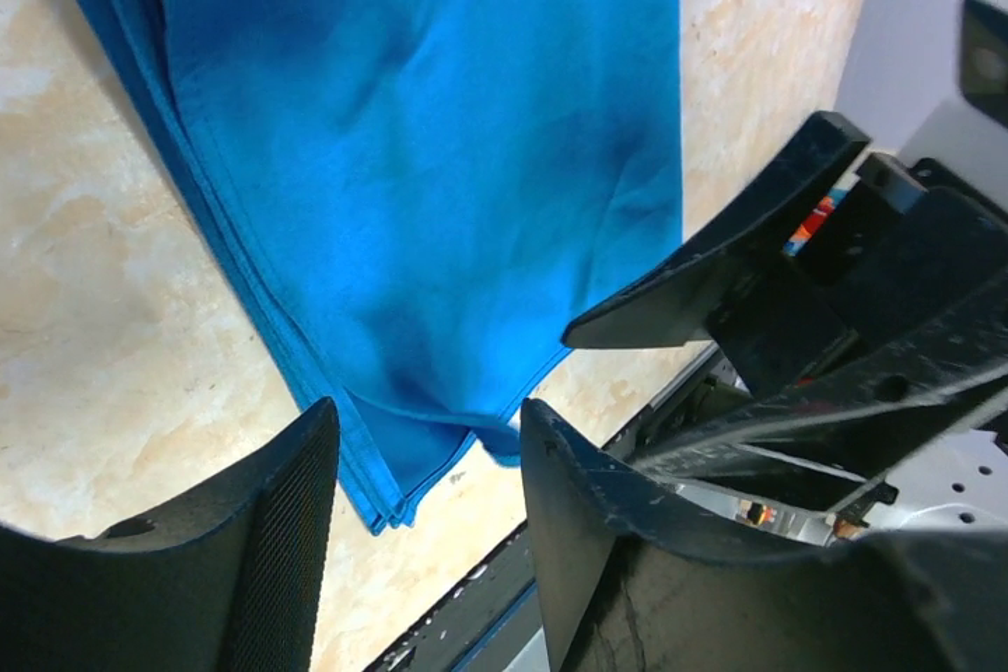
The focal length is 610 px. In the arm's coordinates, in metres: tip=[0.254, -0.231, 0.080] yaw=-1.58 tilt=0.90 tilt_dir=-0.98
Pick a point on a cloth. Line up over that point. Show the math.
Cloth: at (417, 147)
Spot straight below the gripper: (283, 341)
Offset right in the image ≈ 0.060 m
Offset up in the image ≈ 0.054 m
Image right, in the arm's axes = (cos(yaw), sin(yaw)) = (cos(-1.58), sin(-1.58)) = (-0.009, -1.000)
Image up, in the arm's axes = (-sin(yaw), cos(yaw)) = (1.000, -0.009)
Move = offset right × image right + offset up × image up = 0.060 × (-0.009, -1.000) + 0.054 × (1.000, -0.009) = (0.053, -0.060) m
New position = tip + move = (0.254, -0.231) + (0.053, -0.060) = (0.307, -0.291) m
Length of the move = √(0.053² + (-0.060)²) = 0.080 m
Lined up before the move (within 0.02 m)? 0.080 ≥ 0.02, so no
